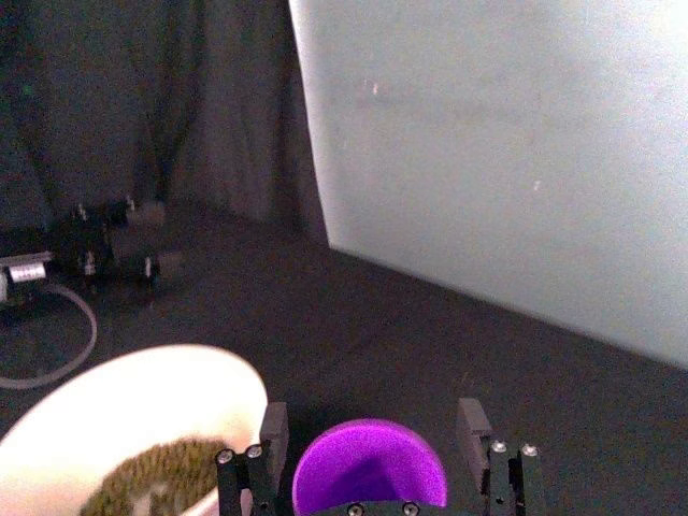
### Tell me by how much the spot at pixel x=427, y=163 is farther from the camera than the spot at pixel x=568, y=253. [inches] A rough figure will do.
Roughly 5 inches

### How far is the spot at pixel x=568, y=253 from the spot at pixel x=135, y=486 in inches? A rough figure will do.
Roughly 25 inches

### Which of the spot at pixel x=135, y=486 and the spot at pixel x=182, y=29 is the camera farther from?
The spot at pixel x=182, y=29

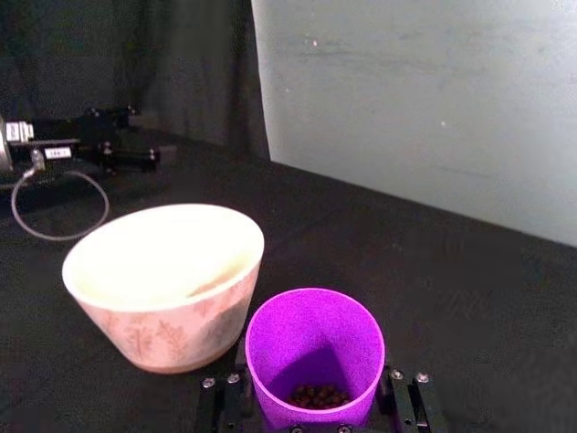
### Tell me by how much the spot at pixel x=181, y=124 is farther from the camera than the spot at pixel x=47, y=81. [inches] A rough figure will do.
Roughly 8 inches

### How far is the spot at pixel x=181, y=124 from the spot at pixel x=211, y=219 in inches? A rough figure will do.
Roughly 27 inches

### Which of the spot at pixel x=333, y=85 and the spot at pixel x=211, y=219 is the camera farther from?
The spot at pixel x=333, y=85

